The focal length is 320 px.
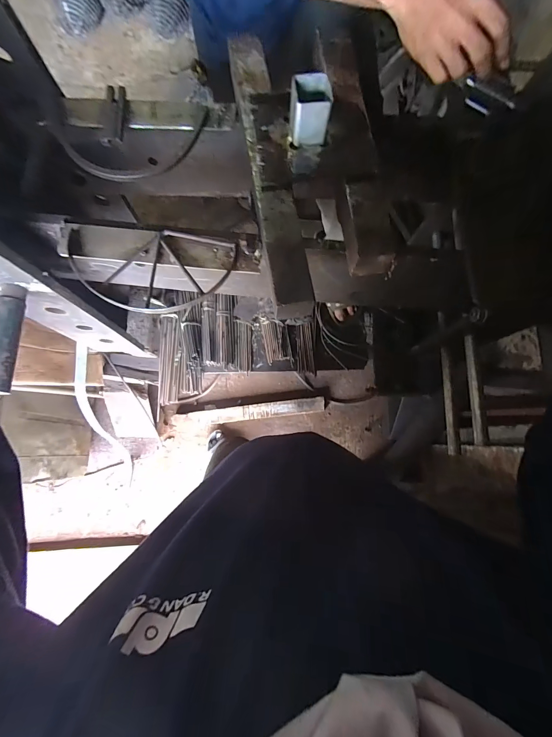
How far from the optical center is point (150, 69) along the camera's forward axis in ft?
5.460

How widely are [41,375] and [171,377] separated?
35.5 centimetres

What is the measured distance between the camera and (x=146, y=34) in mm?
1662

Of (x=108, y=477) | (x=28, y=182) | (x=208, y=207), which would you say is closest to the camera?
(x=28, y=182)

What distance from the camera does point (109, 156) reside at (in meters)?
0.515

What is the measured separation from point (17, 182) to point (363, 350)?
894 millimetres

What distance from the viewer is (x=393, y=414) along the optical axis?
4.123 ft

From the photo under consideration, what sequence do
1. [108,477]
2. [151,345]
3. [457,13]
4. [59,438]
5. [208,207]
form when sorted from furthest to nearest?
[208,207] > [108,477] > [59,438] > [151,345] > [457,13]

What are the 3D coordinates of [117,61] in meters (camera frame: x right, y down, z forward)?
(-0.809, -1.560, 1.643)

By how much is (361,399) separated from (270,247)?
1.072 metres

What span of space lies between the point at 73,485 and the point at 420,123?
1567mm

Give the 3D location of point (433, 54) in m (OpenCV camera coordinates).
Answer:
(0.197, -0.391, 0.402)

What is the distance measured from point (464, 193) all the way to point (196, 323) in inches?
28.78

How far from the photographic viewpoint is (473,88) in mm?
481

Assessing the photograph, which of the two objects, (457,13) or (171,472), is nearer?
(457,13)

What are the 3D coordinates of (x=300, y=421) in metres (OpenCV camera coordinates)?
(0.104, 0.221, 1.350)

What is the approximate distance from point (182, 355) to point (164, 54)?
176.6 centimetres

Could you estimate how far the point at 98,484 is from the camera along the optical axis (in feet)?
4.204

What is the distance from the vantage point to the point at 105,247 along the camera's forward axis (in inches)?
17.31

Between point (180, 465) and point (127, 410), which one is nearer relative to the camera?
point (127, 410)

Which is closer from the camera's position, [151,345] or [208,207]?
[151,345]

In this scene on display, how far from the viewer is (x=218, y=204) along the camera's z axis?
1556mm

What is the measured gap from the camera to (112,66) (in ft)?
5.358
